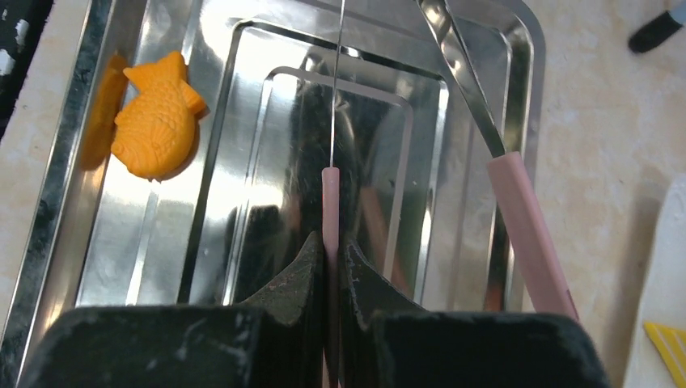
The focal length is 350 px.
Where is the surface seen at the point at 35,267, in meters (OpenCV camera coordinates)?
(-0.136, 0.031, 0.153)

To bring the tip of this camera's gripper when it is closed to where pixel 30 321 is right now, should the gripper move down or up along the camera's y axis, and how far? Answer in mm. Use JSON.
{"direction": "down", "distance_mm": 34}

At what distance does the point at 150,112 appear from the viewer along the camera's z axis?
16.0 centimetres

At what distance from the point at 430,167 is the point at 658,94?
215mm

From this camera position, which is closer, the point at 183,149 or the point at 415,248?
the point at 183,149

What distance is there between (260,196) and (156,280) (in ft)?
0.212

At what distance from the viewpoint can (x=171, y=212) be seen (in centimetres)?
17.5

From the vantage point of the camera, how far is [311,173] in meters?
0.195

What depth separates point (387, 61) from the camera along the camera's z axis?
212 millimetres

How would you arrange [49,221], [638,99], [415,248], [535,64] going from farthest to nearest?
[638,99]
[535,64]
[415,248]
[49,221]

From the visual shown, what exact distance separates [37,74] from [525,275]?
236 mm

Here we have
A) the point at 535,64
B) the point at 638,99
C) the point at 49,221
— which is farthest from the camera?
the point at 638,99

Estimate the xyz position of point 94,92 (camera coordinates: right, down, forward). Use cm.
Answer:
(-11.6, -4.9, 16.1)

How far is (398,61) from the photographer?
214mm

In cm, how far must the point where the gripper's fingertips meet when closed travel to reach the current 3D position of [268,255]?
5.2

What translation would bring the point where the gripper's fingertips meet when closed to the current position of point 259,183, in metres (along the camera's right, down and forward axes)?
(-0.041, -0.027, 0.038)

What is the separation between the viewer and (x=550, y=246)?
5.00 inches

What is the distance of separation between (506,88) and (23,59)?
0.882 ft

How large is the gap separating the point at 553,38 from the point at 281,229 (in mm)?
235

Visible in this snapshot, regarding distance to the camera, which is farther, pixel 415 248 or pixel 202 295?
pixel 415 248

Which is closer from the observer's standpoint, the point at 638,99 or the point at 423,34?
the point at 423,34

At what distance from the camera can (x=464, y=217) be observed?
8.59 inches

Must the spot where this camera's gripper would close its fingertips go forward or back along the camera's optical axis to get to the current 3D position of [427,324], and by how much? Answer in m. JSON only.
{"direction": "back", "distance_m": 0.116}

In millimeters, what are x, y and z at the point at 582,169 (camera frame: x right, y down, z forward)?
(172, -19, 248)

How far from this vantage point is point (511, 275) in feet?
0.728

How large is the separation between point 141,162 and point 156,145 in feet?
0.035

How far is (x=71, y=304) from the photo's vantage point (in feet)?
0.524
